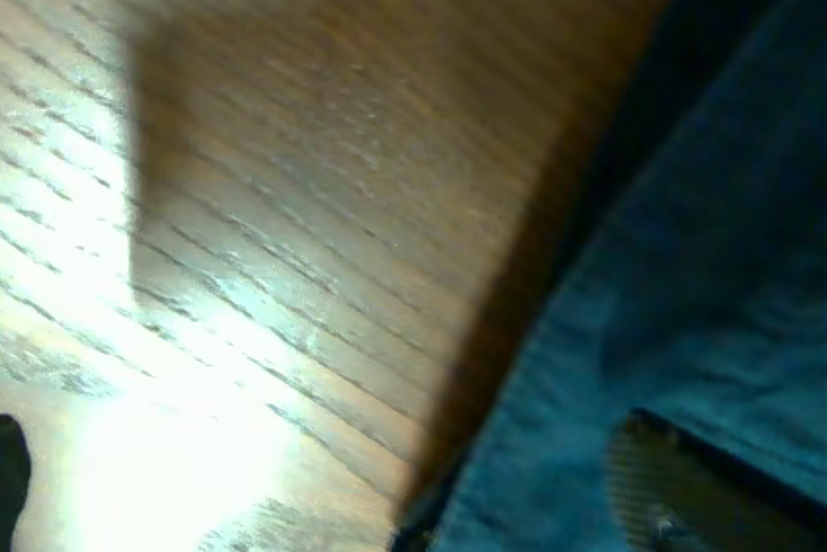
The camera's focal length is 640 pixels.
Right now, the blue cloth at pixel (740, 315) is 9 centimetres from the gripper tips.
